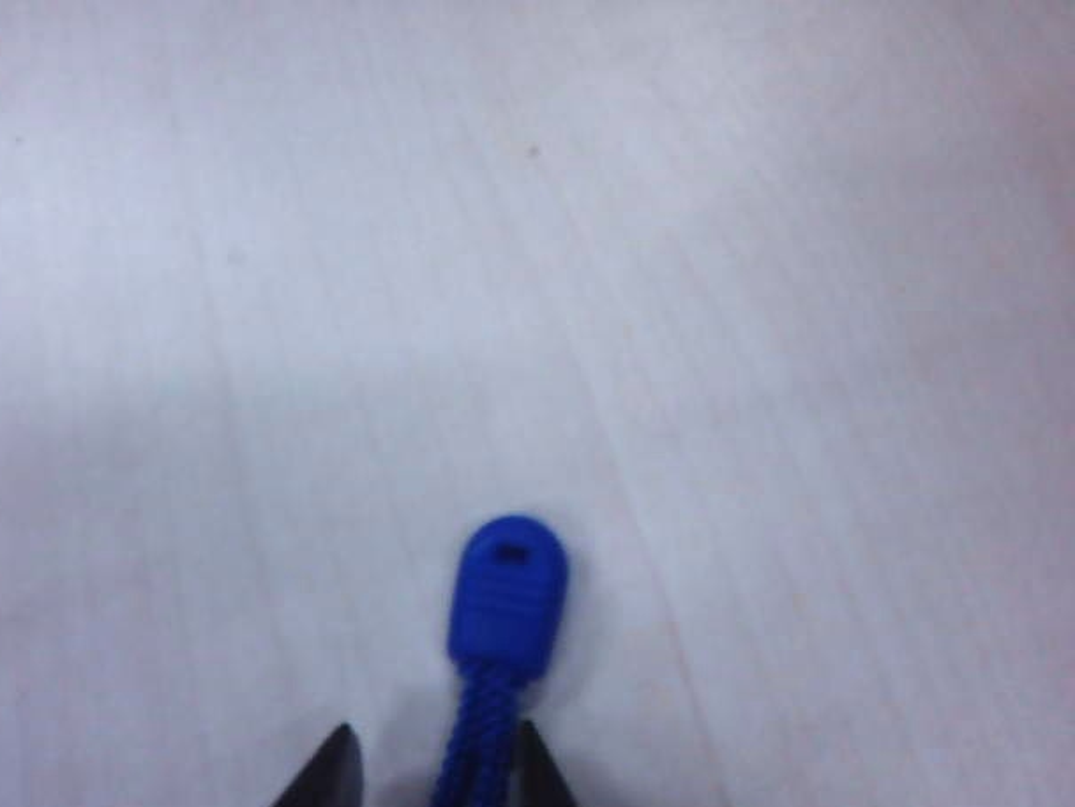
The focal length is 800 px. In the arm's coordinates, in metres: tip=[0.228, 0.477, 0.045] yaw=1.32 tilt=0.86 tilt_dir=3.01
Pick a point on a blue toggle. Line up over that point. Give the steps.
Blue toggle: pixel (507, 592)
Spot straight below the gripper: (454, 730)
Offset right in the image: about 0.006 m
Offset up in the image: about 0.016 m
Image right, in the arm's axes = (cos(yaw), sin(yaw)) = (cos(1.32), sin(1.32)) = (0.248, 0.969)
Image up, in the arm's axes = (-sin(yaw), cos(yaw)) = (-0.969, 0.248)
Move = offset right * image right + offset up * image up = 0.006 * (0.248, 0.969) + 0.016 * (-0.969, 0.248) = (-0.014, 0.010) m
New position = tip + move = (0.228, 0.477) + (-0.014, 0.010) = (0.214, 0.487) m
Distance to move = sqrt((-0.014)^2 + 0.010^2) = 0.017 m
Lined up already (within 0.02 m)? 0.017 < 0.02, so yes
